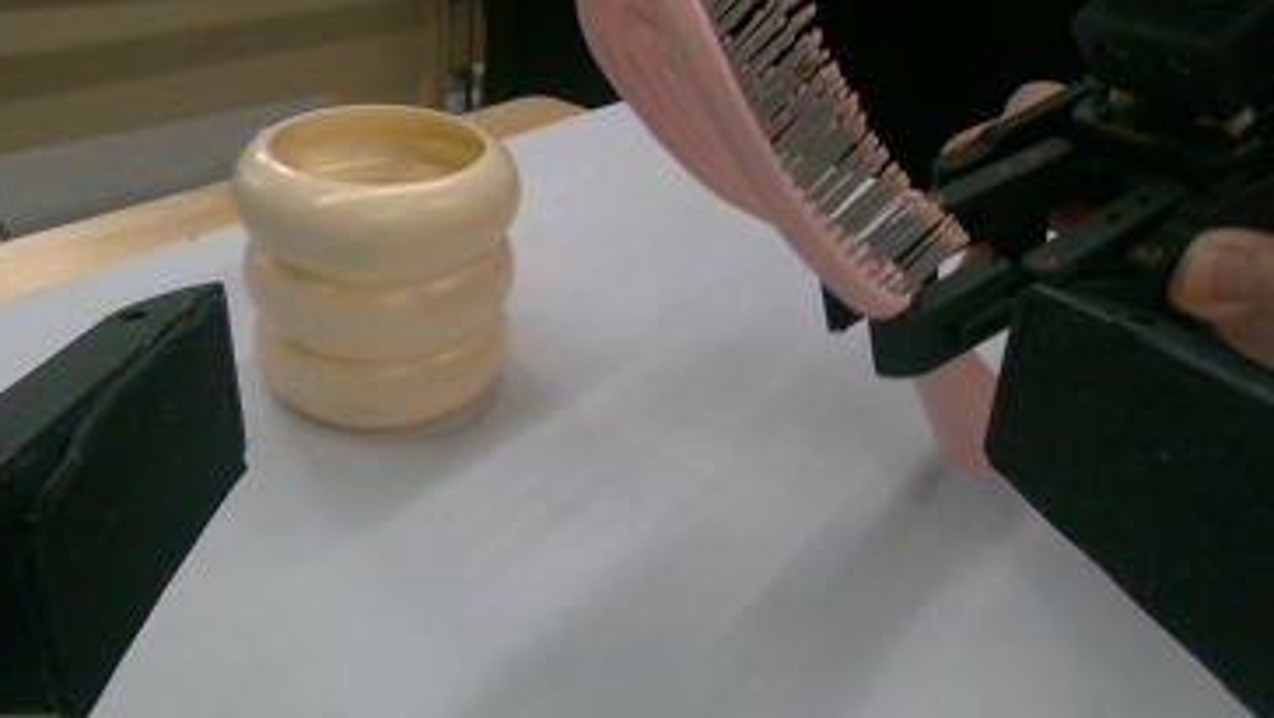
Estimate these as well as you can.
Does the cream ribbed cup fail to be nearer the lens than the pink hairbrush? -> yes
If a tool must reach the cream ribbed cup from the side facing the pink hairbrush, is that left or right, from the camera's view? -> right
Would an on-camera flash light the cream ribbed cup less strongly than the pink hairbrush? -> yes
If my eyes are on the cream ribbed cup and I'm where the camera is, should I glance right or left to spot the pink hairbrush? -> right
